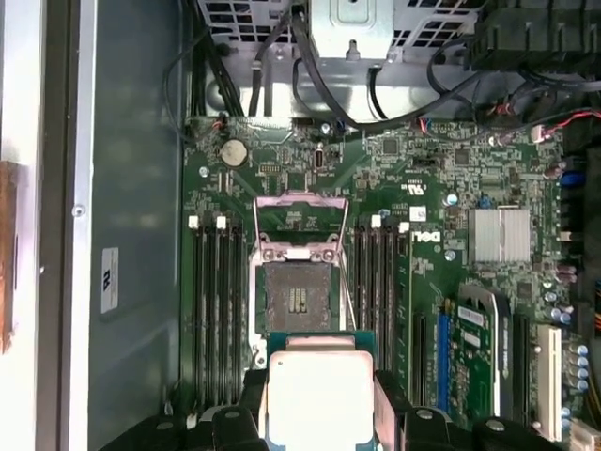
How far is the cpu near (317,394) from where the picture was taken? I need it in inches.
~5.8 inches

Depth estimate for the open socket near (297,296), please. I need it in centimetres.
~28.8 centimetres

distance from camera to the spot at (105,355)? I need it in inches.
~6.9 inches

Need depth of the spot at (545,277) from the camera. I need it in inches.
~11.7 inches

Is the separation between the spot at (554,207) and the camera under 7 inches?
nope

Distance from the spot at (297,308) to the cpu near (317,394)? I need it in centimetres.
~14.1 centimetres

